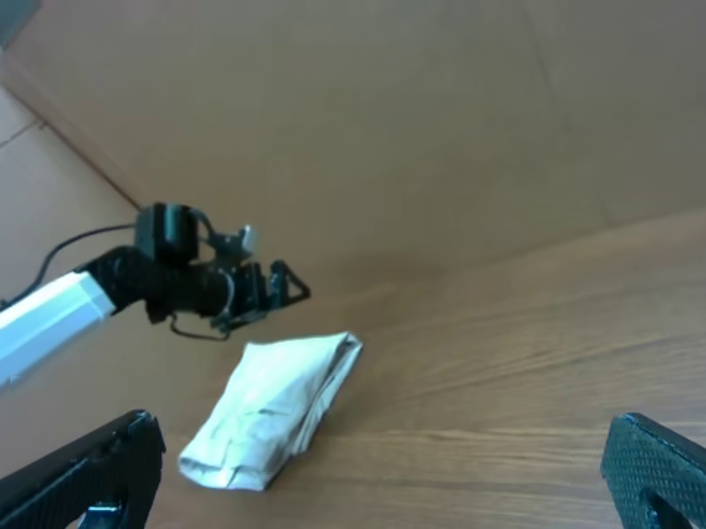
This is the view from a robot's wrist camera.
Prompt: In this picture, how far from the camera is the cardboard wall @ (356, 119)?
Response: 793 millimetres

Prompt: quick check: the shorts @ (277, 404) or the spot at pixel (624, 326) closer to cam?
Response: the spot at pixel (624, 326)

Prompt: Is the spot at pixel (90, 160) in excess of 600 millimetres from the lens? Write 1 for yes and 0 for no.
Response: 1

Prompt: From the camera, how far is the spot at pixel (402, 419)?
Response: 711 millimetres

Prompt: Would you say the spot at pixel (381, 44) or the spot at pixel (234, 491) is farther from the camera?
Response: the spot at pixel (234, 491)

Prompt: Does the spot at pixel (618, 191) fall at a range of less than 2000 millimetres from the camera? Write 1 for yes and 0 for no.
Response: 1

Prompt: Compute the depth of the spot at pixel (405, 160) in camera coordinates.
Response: 814 millimetres

